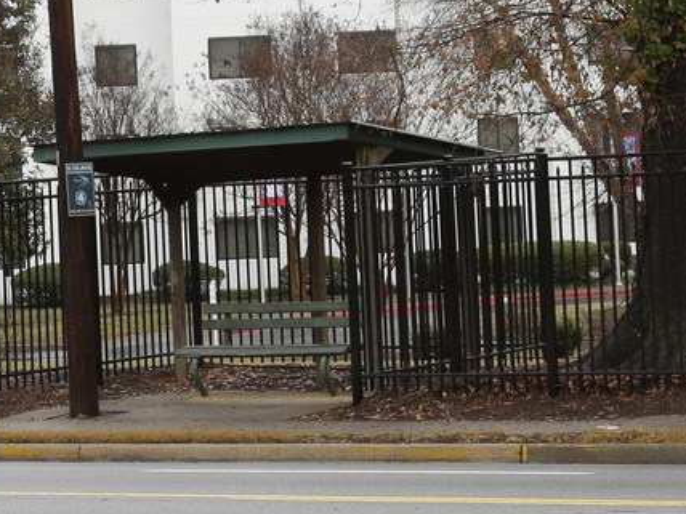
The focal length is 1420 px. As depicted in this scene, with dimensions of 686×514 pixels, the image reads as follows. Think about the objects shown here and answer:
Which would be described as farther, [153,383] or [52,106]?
[52,106]

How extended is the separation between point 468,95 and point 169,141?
146 inches

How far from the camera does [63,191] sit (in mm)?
15338

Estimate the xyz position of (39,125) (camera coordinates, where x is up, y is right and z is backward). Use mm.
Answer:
(2938, -6789, -31678)

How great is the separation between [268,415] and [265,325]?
6.42 ft

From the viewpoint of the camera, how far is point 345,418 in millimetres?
14404

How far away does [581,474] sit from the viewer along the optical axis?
11.3 metres

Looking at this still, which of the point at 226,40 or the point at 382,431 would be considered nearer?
the point at 382,431

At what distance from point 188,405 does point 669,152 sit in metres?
6.01

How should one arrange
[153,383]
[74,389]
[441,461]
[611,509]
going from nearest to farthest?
[611,509] → [441,461] → [74,389] → [153,383]

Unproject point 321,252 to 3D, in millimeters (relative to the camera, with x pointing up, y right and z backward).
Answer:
(59, -266, -17467)

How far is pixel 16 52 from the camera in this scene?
1116 inches

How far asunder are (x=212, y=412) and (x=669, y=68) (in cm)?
611

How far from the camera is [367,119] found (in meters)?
31.3

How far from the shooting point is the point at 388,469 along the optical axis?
39.4 feet

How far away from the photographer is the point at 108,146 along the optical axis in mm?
15932

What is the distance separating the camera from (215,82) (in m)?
45.9

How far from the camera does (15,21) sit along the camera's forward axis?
112 feet

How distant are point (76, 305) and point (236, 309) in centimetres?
265

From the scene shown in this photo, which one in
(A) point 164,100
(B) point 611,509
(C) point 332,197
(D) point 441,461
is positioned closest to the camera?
(B) point 611,509

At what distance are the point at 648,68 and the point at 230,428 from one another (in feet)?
18.9

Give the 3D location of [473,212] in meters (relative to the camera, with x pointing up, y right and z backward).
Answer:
(0.50, 1.47, -16.01)

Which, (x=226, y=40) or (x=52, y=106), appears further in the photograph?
(x=226, y=40)
